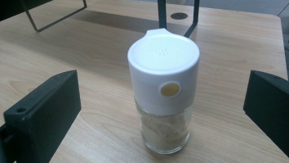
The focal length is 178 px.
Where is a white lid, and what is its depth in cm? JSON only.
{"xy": [163, 92], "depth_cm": 15.3}
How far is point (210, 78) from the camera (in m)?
0.334
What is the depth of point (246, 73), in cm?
33.8
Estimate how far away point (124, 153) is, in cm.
23.7
